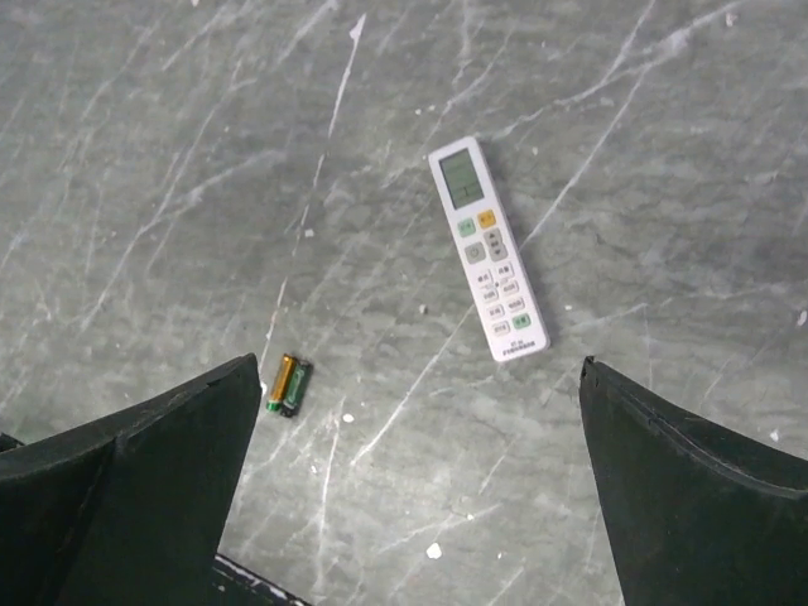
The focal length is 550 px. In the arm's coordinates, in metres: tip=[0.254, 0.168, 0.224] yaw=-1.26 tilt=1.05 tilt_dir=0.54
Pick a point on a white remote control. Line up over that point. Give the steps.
White remote control: pixel (489, 253)
Spot straight below the gripper: (551, 372)
Gap right in the picture: about -0.033 m
Gap up in the picture: about 0.076 m
Picture right, in the arm's axes = (cos(yaw), sin(yaw)) = (cos(-1.26), sin(-1.26)) = (0.306, -0.952)
Picture up, in the arm's axes = (-sin(yaw), cos(yaw)) = (0.952, 0.306)
Move = gap right * picture right + gap up * picture up = -0.033 * (0.306, -0.952) + 0.076 * (0.952, 0.306) = (0.062, 0.055) m
New position = tip + move = (0.254, 0.168) + (0.062, 0.055) = (0.316, 0.223) m
Distance to move = sqrt(0.062^2 + 0.055^2) = 0.083 m
Lined up already (within 0.02 m)? 0.083 >= 0.02, so no
